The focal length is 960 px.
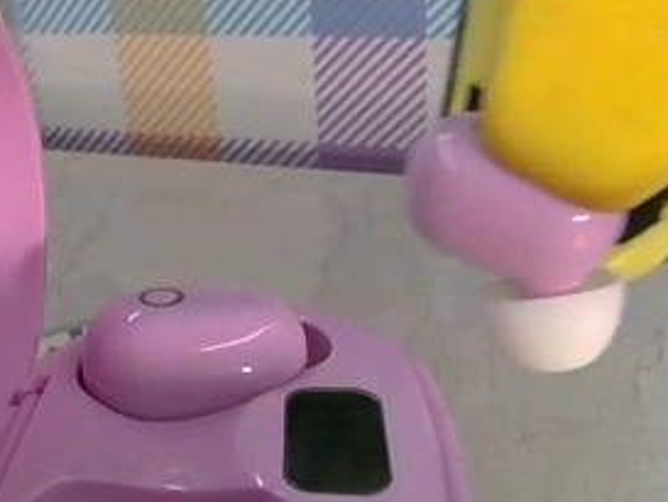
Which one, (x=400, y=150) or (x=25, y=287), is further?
(x=400, y=150)

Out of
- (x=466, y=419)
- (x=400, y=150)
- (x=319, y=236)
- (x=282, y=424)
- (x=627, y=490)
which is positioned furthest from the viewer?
(x=400, y=150)

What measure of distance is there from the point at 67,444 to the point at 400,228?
0.549 metres

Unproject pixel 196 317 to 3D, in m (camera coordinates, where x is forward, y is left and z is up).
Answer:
(0.085, 0.012, -0.006)

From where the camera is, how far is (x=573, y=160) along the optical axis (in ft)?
0.294

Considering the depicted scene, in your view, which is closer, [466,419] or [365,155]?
[466,419]

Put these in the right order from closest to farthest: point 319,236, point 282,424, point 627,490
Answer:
point 282,424 < point 627,490 < point 319,236

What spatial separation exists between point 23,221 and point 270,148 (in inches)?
27.98

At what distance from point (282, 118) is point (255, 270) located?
23.8 centimetres

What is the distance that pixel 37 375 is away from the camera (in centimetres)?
8.9

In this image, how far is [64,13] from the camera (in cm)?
79.8

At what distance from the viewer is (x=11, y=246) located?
0.316ft

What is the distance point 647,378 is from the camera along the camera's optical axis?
47.6 cm

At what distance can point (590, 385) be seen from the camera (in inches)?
18.63

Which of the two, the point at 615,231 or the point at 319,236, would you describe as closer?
the point at 615,231

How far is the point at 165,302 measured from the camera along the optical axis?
0.284ft

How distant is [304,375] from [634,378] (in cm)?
41.7

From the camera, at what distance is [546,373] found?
1.582 ft

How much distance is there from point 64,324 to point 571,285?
47.7 centimetres

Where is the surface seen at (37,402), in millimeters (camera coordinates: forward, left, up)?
(84, 27, -14)

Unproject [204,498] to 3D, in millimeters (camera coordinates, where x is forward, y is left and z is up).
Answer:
(73, 10, -19)

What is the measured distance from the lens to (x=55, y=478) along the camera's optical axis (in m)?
0.073

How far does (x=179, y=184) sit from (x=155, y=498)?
2.087 ft
